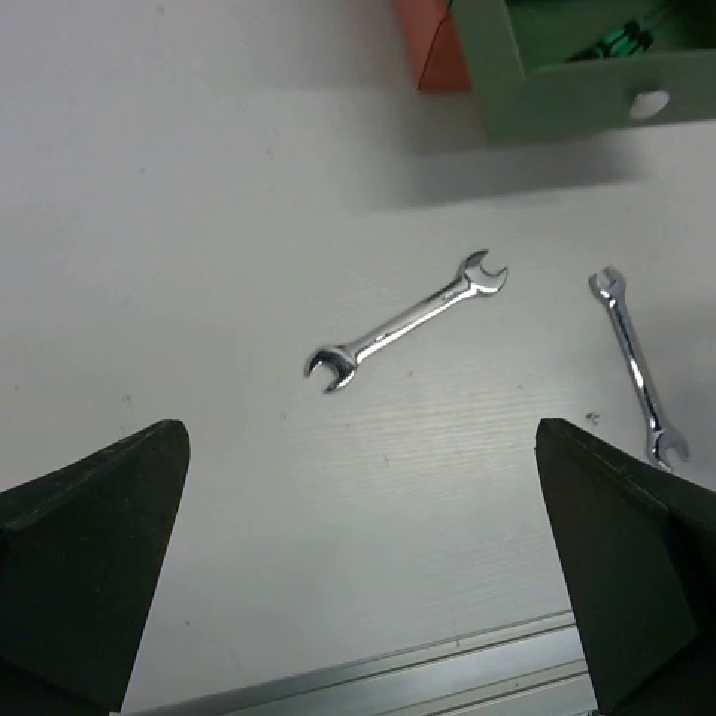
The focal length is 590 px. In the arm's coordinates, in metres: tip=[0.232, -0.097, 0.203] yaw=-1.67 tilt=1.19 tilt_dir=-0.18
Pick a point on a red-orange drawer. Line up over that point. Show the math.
Red-orange drawer: at (427, 45)
Going straight down, the gripper lands at: (308, 494)
Gap right in the image ≈ 0.067 m
Gap up in the image ≈ 0.293 m
Image right, in the arm's axes = (cos(yaw), sin(yaw)) = (cos(-1.67), sin(-1.67)) = (-0.099, -0.995)
Image up, in the arm's axes = (-sin(yaw), cos(yaw)) = (0.995, -0.099)
Move = gap right * image right + gap up * image up = 0.067 * (-0.099, -0.995) + 0.293 * (0.995, -0.099) = (0.285, -0.096) m
New position = tip + move = (0.232, -0.097) + (0.285, -0.096) = (0.517, -0.193) m
Length of the move = sqrt(0.285^2 + (-0.096)^2) = 0.301 m
Lined up to begin with (within 0.02 m)? 0.301 >= 0.02, so no
